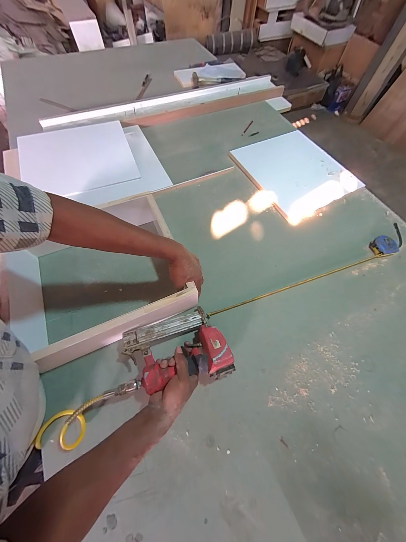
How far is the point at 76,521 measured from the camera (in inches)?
10.27

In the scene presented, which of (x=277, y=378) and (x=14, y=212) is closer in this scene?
(x=14, y=212)

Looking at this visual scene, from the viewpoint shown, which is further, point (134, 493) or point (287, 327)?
point (287, 327)

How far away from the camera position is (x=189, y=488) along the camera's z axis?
377 millimetres

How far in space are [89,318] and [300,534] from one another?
0.626 m

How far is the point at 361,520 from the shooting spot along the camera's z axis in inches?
14.71

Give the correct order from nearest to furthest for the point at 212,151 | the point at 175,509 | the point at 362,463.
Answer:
the point at 175,509
the point at 362,463
the point at 212,151

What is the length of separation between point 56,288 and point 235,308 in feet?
1.664

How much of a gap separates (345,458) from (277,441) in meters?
0.146

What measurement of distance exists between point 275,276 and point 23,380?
23.24 inches

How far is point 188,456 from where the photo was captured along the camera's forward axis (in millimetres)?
398

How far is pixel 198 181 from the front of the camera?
29.53 inches

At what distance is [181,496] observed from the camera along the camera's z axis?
372 mm

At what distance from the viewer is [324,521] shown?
36.8 cm

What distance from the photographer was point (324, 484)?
0.393 metres

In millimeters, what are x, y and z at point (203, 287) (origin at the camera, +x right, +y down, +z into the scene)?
(0, 50, 590)

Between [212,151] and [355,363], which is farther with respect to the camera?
[212,151]

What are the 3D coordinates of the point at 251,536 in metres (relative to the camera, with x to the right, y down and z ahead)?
(0.089, 0.483, 0.353)

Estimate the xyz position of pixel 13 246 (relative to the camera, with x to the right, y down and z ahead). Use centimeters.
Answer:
(-25.2, -3.3, 25.9)

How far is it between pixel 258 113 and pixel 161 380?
4.180 ft

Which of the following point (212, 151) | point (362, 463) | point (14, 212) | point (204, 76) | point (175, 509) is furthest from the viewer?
point (204, 76)

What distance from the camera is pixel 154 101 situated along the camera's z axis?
0.988 meters

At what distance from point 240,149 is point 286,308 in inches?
28.21
